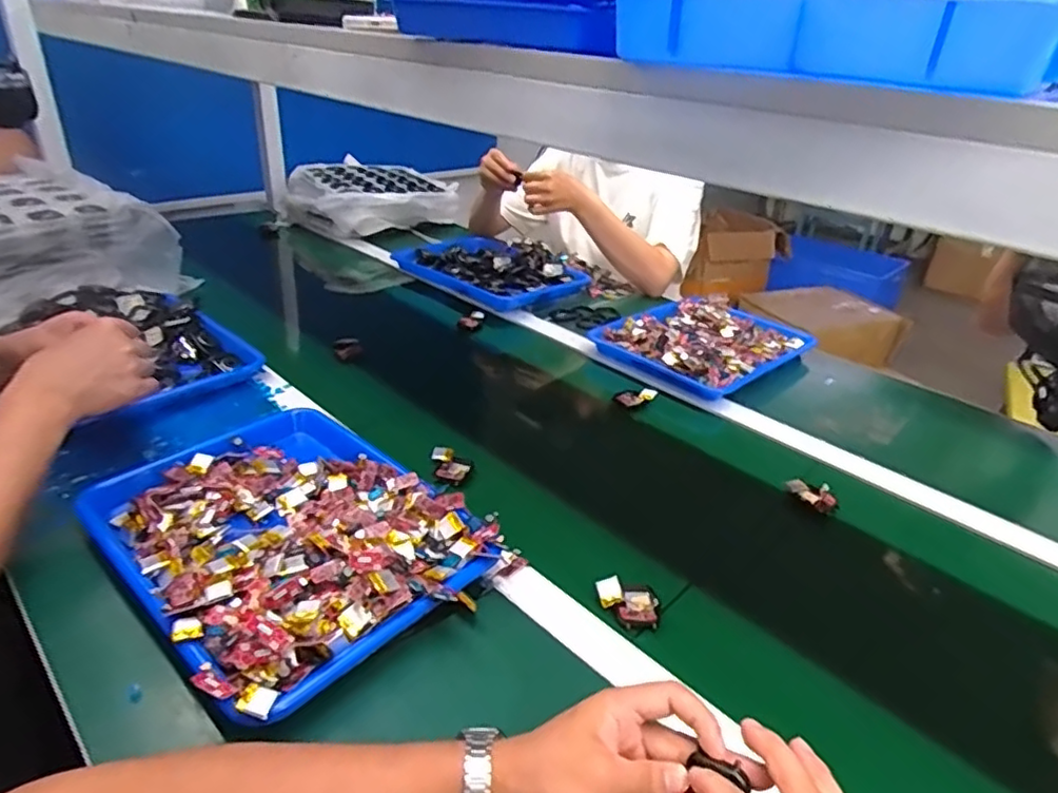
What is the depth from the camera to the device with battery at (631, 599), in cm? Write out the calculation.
Edges: (596, 592), (659, 616)
Actual size across the view ≈ 5.8 cm
Size in the image = √((659 - 596)² + (616 - 592)²) = 67 px
Focal length ≈ 650 px
Depth = focal length · actual size / size in the image = 650 · 5.8 / 67 = 56.3 cm
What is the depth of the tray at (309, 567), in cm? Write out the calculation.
Edges: (193, 683), (459, 493)
Actual size across the view ≈ 29.5 cm
Size in the image = √((459 - 193)² + (683 - 493)²) = 327 px
Depth = focal length · actual size / size in the image = 650 · 29.5 / 327 = 58.6 cm
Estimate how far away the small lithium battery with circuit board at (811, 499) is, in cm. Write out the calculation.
Edges: (787, 480), (836, 509)
Actual size across the view ≈ 6.2 cm
Size in the image = √((836 - 787)² + (509 - 480)²) = 57 px
Depth = focal length · actual size / size in the image = 650 · 6.2 / 57 = 70.7 cm
